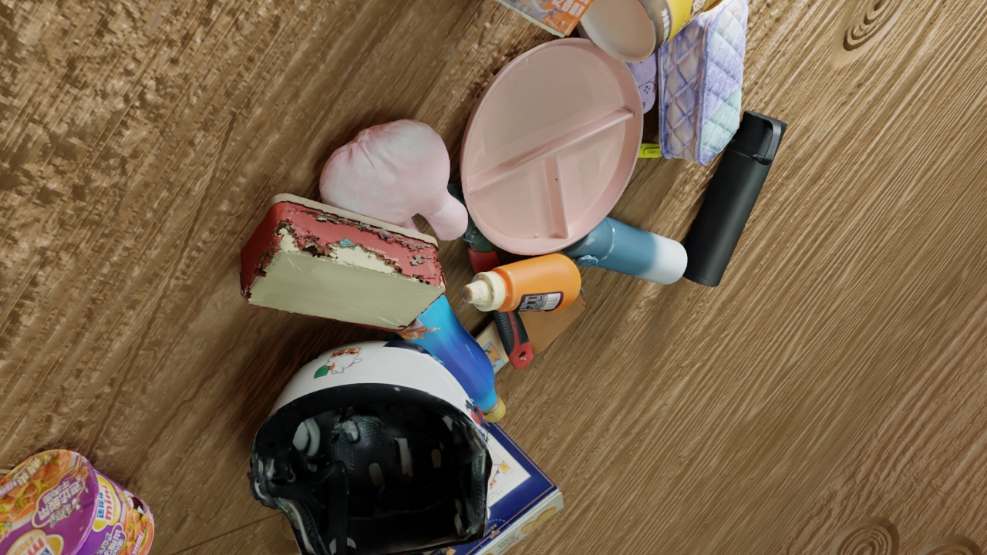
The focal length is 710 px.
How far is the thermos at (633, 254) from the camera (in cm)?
90.1
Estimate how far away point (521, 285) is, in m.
0.731
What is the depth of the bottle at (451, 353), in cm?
78.1
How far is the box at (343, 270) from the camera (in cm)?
62.1
